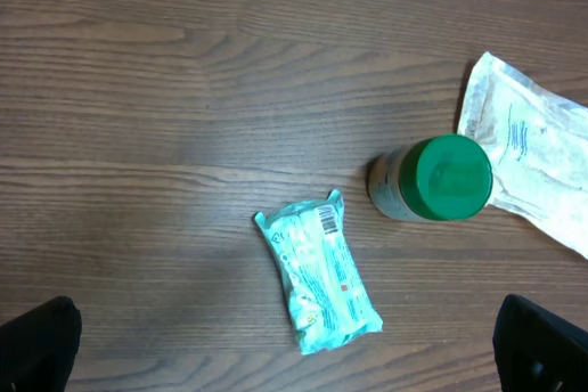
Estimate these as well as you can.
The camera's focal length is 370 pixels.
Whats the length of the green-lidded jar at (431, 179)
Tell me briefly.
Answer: Maybe 9.6 centimetres.
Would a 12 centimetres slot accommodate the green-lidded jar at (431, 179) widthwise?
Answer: yes
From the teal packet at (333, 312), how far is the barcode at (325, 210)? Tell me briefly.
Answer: Best guess: 8.6 centimetres.
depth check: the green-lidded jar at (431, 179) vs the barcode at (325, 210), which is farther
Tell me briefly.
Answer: the barcode
